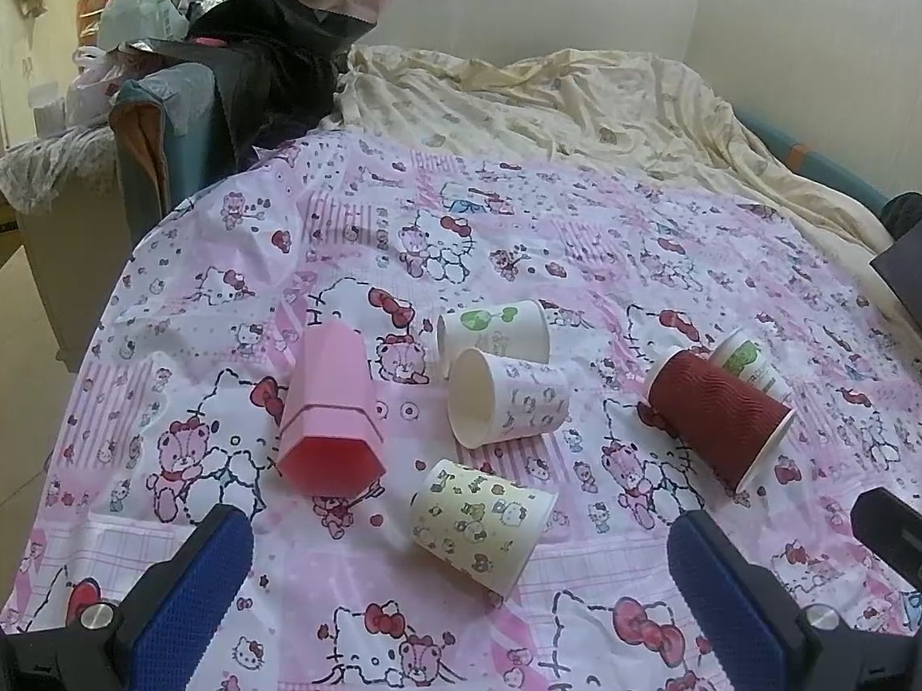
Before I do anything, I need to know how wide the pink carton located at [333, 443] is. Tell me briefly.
Maybe 5.8 cm.
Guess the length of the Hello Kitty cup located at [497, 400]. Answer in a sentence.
It measures roughly 8.9 cm.
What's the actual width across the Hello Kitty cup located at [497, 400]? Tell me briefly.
Roughly 5.7 cm.
